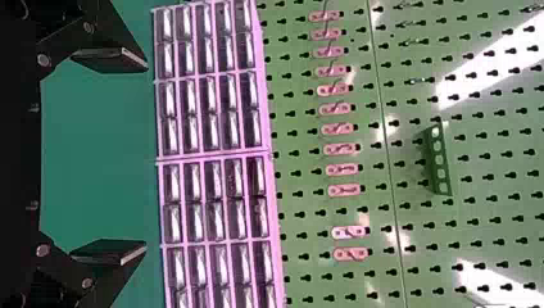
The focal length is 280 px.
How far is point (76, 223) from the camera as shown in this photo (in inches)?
13.44

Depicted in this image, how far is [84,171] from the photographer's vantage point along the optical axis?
1.190ft

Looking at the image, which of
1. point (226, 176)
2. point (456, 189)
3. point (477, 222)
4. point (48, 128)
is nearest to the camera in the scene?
point (48, 128)

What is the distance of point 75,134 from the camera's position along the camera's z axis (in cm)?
35.5

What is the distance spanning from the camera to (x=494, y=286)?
61.8cm

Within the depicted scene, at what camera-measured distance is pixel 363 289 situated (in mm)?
640

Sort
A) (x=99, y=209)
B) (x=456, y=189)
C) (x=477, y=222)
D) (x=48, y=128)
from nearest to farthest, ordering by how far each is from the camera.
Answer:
(x=48, y=128), (x=99, y=209), (x=456, y=189), (x=477, y=222)

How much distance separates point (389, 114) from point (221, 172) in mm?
428

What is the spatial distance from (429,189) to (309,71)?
40.5cm

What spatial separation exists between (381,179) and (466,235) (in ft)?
0.750

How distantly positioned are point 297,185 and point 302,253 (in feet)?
0.530

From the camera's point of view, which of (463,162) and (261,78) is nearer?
(261,78)

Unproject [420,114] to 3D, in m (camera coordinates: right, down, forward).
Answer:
(0.356, -0.101, 0.667)

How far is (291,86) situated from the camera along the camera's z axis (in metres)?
0.700

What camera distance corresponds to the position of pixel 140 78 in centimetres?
52.6

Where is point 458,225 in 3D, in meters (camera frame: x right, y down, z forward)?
(0.430, 0.159, 0.636)

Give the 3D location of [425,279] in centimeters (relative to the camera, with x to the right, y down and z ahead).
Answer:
(35.0, 28.2, 63.1)

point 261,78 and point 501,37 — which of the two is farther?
point 501,37

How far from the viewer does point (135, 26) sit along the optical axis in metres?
0.522

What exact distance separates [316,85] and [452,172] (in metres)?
0.363

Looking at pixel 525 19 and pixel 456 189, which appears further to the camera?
pixel 525 19

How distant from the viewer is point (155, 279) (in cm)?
50.6

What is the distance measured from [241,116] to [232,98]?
40mm
